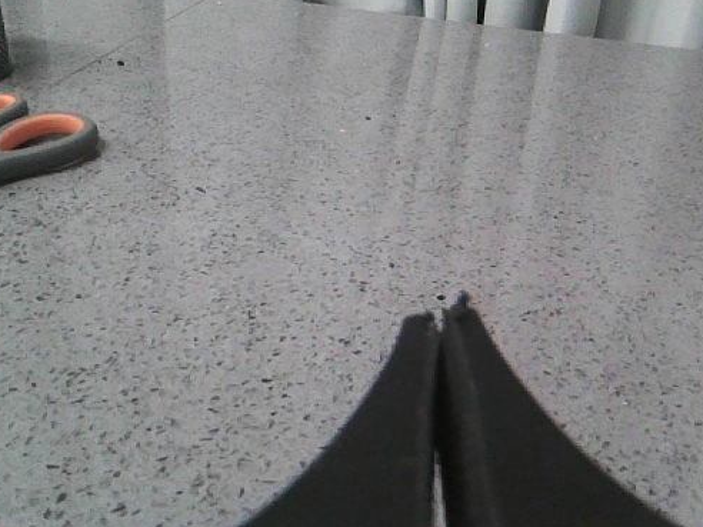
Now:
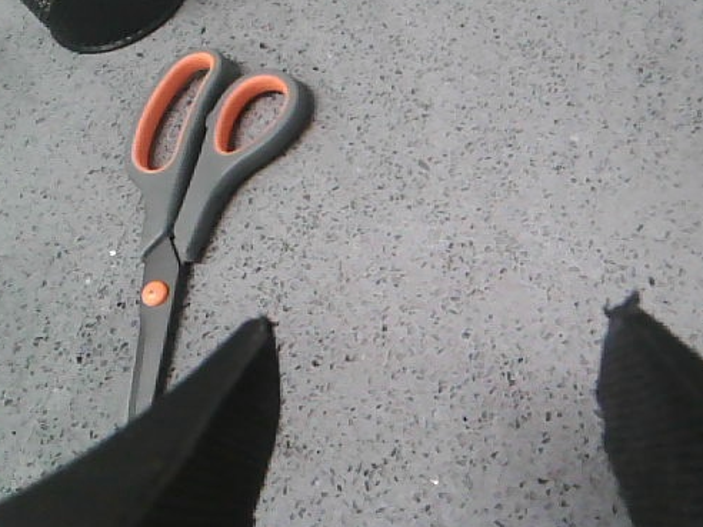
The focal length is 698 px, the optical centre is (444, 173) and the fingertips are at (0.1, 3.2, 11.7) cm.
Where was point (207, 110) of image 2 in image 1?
out of view
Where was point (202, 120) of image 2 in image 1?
out of view
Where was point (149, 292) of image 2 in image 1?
out of view
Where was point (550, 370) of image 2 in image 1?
[291, 311]
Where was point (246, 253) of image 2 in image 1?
out of view
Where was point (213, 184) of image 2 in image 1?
out of view
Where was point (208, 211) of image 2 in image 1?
out of view
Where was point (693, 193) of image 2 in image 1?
[431, 223]
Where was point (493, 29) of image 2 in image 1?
[284, 131]
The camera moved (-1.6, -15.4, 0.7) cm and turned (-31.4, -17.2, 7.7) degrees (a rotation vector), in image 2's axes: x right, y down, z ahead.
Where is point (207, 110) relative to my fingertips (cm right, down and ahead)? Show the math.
In image 1: out of view, so can't triangulate
Depth ≈ 31.6 cm
Right of the camera = (x - centre x) · depth / focal length = (207 - 444) · 31.6 / 698 = -10.7 cm
Down from the camera = (y - centre y) · depth / focal length = (110 - 173) · 31.6 / 698 = -2.9 cm
From the fingertips = (right, down, depth) - fingertips = (-10.7, -2.9, 31.6) - (0.1, 3.2, 11.7) = (-10.8, -6.1, 19.9) cm
If I closed now, would that point be between the fingertips? no
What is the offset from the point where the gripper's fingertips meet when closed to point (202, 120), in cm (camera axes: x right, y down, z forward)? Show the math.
In image 1: out of view, so can't triangulate
Depth ≈ 31.3 cm
Right of the camera = (x - centre x) · depth / focal length = (202 - 444) · 31.3 / 698 = -10.9 cm
Down from the camera = (y - centre y) · depth / focal length = (120 - 173) · 31.3 / 698 = -2.4 cm
From the fingertips = (right, down, depth) - fingertips = (-10.9, -2.4, 31.3) - (0.1, 3.2, 11.7) = (-11.0, -5.6, 19.6) cm
If I closed now, would that point be between the fingertips? no
